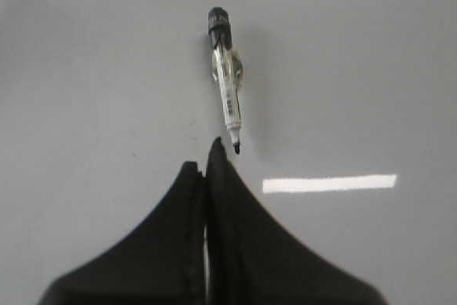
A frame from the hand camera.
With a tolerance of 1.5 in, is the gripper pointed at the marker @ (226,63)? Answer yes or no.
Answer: Yes
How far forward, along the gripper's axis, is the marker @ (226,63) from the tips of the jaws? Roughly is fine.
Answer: Approximately 10 in
